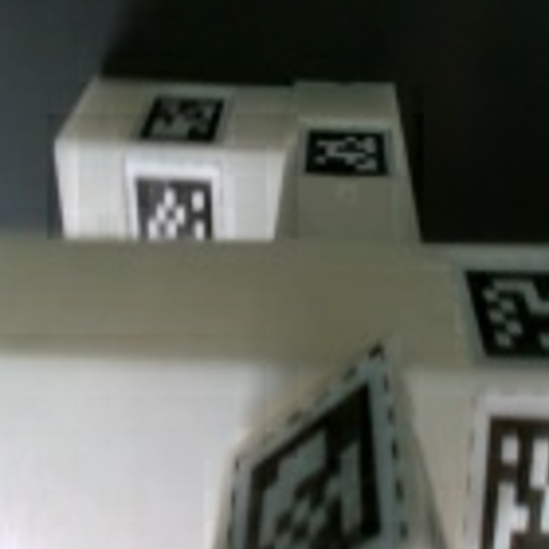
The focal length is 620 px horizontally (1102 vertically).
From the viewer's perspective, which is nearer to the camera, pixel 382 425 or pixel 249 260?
pixel 382 425

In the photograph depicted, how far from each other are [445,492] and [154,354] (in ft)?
0.168

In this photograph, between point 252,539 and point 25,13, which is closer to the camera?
point 252,539

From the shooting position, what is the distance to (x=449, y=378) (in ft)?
0.331

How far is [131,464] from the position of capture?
0.355 feet

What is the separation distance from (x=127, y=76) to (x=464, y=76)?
106mm

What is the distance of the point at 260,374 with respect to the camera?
10.3 centimetres

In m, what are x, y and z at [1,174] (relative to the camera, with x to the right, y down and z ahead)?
(-0.088, -0.018, 0.214)

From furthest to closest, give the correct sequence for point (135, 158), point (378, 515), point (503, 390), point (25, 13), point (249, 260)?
point (25, 13), point (135, 158), point (249, 260), point (503, 390), point (378, 515)

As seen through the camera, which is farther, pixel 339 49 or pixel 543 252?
pixel 339 49

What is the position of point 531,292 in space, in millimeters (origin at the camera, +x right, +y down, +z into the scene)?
(49, 2, 115)

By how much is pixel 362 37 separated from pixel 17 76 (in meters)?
0.109

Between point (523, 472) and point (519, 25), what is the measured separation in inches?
4.16

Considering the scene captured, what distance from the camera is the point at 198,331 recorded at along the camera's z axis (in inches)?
4.33

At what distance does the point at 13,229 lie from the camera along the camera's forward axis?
21.7 cm

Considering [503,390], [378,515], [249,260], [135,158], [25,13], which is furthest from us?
[25,13]

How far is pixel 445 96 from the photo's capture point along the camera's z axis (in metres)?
0.191

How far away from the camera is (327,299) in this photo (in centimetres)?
11.5

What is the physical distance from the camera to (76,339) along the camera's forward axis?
4.33 inches

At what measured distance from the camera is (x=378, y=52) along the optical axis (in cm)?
19.1

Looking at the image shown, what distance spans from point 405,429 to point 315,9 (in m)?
0.123

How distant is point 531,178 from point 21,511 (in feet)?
0.509

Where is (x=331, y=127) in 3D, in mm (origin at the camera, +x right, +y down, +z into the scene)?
(16, -24, 176)
